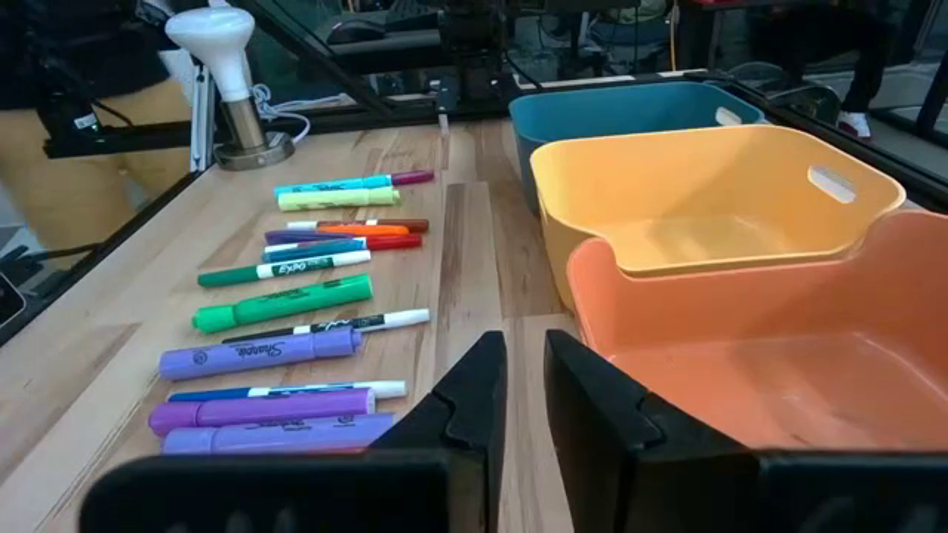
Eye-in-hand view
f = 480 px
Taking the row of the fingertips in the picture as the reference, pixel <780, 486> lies below it.
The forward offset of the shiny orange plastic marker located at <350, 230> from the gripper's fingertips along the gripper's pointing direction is 31.1 centimeters.
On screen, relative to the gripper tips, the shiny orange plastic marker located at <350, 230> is higher.
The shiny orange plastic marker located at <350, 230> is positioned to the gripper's left.
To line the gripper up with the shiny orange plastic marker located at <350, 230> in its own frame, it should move 12.2 centimeters to the left and 6.1 centimeters down.
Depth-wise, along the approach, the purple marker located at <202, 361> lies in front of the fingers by 15.8 centimeters.
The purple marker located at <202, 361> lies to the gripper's left.
